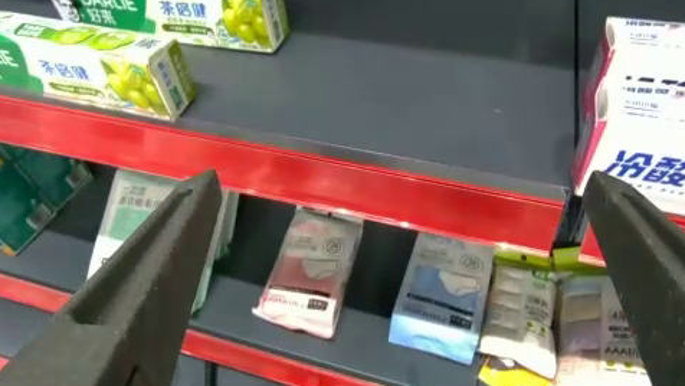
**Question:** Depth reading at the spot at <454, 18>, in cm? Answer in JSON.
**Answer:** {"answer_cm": 44.8}

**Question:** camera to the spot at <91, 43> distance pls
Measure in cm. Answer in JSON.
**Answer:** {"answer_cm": 33.5}

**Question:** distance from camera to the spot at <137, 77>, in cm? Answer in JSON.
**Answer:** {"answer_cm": 32.8}

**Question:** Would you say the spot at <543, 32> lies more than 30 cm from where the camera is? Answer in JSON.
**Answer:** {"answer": true}

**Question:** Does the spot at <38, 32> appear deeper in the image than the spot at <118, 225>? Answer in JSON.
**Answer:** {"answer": false}

